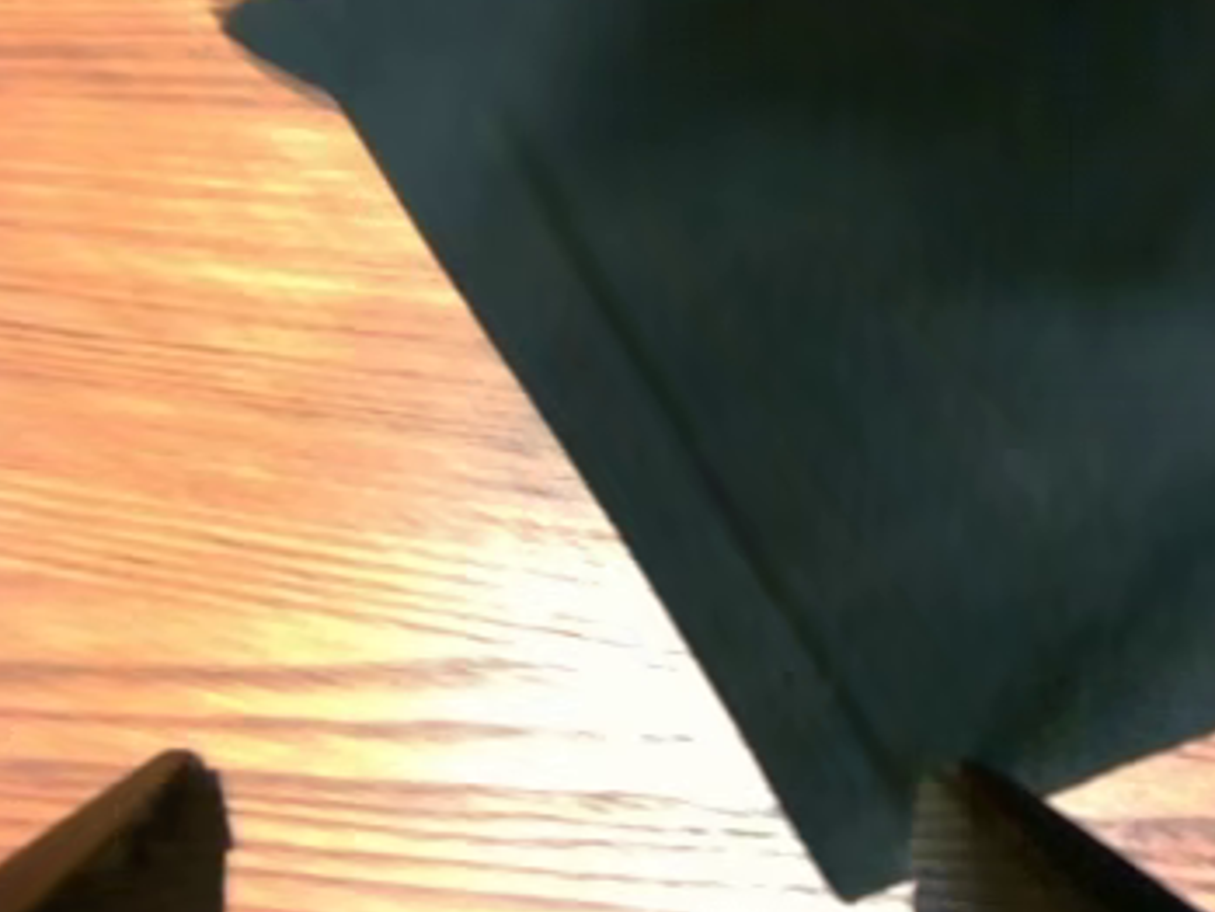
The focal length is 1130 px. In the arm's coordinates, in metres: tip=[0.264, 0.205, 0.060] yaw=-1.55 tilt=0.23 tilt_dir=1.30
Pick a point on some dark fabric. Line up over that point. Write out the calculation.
Dark fabric: at (1039, 147)
Spot straight below the gripper: (678, 480)
Error right in the image: about 0.041 m
Error up in the image: about 0.047 m
Image right, in the arm's axes = (cos(yaw), sin(yaw)) = (cos(-1.55), sin(-1.55)) = (0.021, -1.000)
Image up, in the arm's axes = (-sin(yaw), cos(yaw)) = (1.000, 0.021)
Move = error right * image right + error up * image up = 0.041 * (0.021, -1.000) + 0.047 * (1.000, 0.021) = (0.048, -0.040) m
New position = tip + move = (0.264, 0.205) + (0.048, -0.040) = (0.312, 0.165) m
Length of the move = sqrt(0.048^2 + (-0.040)^2) = 0.062 m
Lined up to begin with (within 0.02 m)? 0.062 >= 0.02, so no
